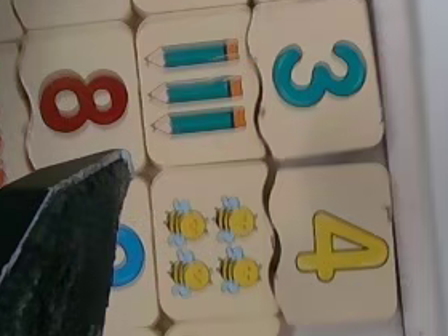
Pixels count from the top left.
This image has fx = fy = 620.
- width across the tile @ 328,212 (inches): 1.0
